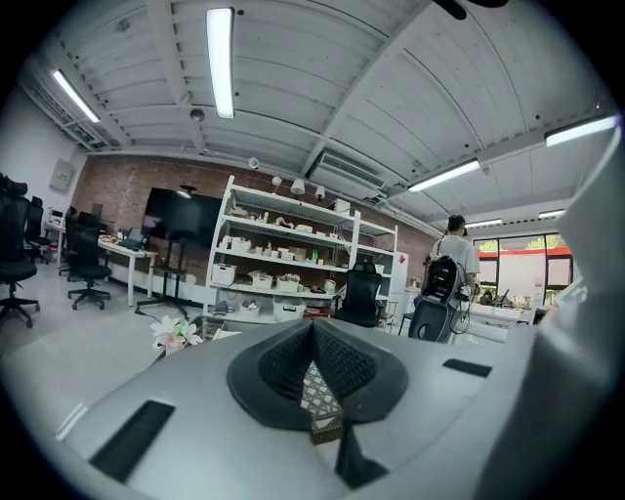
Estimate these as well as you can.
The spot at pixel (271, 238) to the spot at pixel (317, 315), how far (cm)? 142.7 centimeters
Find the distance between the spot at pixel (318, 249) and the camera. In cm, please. 269.3 centimeters
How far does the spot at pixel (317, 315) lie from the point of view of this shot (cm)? 203.9 centimeters
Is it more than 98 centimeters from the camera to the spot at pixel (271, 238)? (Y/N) Y
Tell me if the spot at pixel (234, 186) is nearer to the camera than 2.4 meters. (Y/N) Y
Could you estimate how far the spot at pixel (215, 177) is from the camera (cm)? 218.8 centimeters
